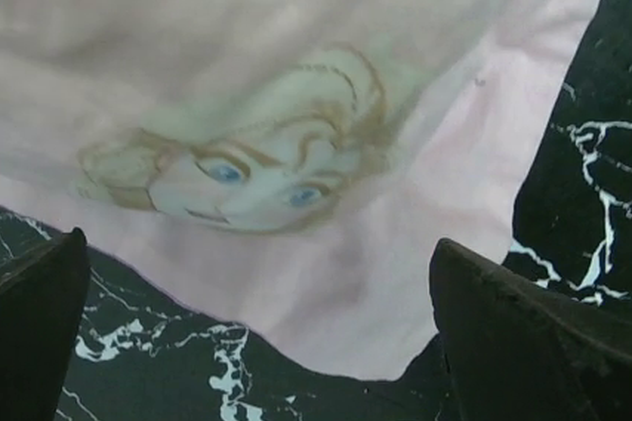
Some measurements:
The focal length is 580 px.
Query: Side of the pale pink fabric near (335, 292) with respect to the end effector: left or right?
[A] right
[B] left
Result: [A] right
Query: how much further forward from fingertips to the pale pink fabric
[A] 0.055 metres
[B] 0.030 metres
[C] 0.182 metres
[D] 0.100 metres
Result: [B] 0.030 metres
